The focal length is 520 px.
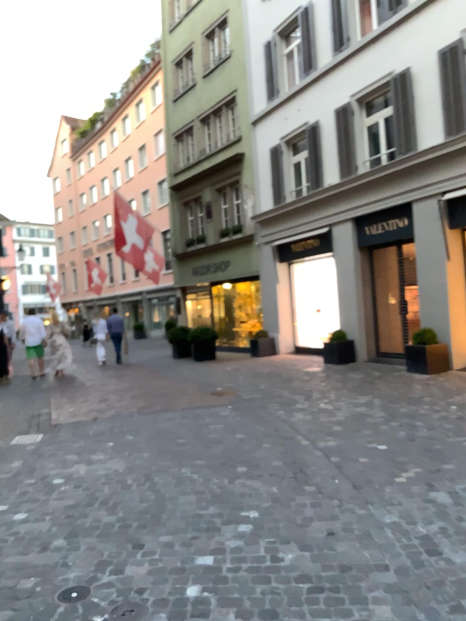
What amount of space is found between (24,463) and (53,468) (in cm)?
38

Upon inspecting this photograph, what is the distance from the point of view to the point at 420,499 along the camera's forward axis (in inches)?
137

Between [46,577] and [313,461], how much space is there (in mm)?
2398

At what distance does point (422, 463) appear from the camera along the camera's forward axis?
420 cm

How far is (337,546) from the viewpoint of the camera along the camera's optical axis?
9.51 feet

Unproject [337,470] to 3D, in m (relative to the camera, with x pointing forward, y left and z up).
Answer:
(4.17, -0.84, -1.33)

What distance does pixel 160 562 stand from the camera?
110 inches

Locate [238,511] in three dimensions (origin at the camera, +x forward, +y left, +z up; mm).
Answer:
(3432, -39, -1365)

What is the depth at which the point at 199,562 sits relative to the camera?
278 cm

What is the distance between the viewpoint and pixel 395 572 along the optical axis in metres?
2.59

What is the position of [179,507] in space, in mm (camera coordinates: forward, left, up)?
(3568, 357, -1386)

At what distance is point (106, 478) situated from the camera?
4.27 metres

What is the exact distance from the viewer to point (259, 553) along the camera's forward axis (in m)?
2.86

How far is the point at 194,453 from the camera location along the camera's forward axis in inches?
191
